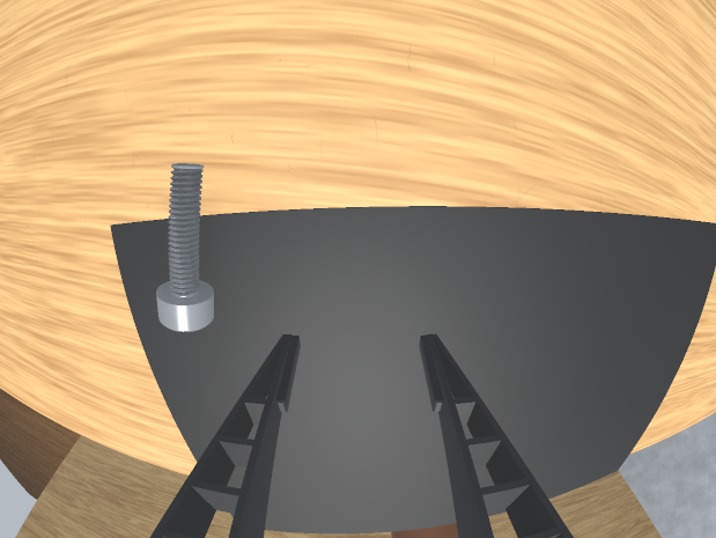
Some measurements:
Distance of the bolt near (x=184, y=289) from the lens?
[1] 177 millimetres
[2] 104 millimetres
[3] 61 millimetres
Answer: 2
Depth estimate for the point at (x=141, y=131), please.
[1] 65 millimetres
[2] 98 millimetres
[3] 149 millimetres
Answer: 2
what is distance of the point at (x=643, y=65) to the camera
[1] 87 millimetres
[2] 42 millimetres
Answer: 1
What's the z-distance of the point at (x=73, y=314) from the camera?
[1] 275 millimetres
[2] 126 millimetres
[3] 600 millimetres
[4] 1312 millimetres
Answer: 2
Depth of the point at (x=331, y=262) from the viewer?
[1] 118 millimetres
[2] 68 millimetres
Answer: 1
